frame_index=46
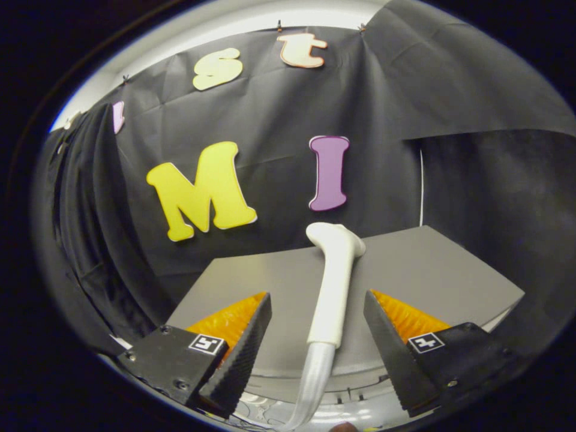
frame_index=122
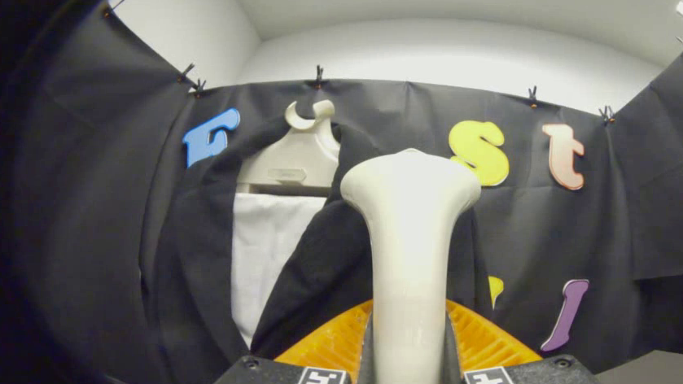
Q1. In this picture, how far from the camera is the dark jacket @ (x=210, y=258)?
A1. About 0.232 meters.

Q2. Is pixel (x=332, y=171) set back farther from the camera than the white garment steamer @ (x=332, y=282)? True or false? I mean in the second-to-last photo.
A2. True.

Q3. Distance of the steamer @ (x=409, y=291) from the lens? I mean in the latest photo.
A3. About 0.107 meters.

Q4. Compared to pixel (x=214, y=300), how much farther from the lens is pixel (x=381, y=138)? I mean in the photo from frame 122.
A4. About 0.568 meters.

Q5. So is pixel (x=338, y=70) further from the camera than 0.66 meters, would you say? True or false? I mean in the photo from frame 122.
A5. True.

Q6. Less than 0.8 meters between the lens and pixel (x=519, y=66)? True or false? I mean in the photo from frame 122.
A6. False.

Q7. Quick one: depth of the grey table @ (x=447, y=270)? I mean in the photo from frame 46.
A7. About 0.210 meters.

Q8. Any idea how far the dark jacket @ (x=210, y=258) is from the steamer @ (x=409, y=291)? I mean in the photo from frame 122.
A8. About 0.208 meters.

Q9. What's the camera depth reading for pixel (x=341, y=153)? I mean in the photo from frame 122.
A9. About 0.290 meters.

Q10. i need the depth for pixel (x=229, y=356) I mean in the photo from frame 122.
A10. About 0.175 meters.

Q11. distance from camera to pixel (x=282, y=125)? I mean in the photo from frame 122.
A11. About 0.324 meters.

